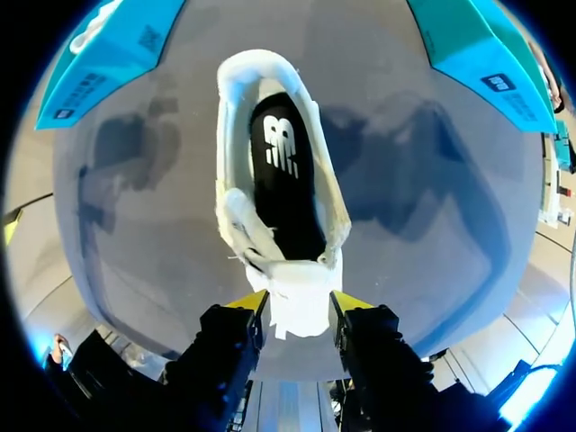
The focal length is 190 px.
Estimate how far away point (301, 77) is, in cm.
17.1
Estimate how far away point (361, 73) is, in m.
0.169
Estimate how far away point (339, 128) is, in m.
0.190
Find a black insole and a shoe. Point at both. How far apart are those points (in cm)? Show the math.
Black insole: pixel (283, 162), depth ≈ 16.2 cm
Shoe: pixel (256, 182), depth ≈ 17.5 cm
Difference in the image plane ≈ 3.0 cm
Depth difference = 17.5 - 16.2 = 1.3 cm
Straight-line distance = sqrt(difference in the image plane^2 + depth difference^2) = sqrt(3.0^2 + 1.3^2) = 3.3 cm
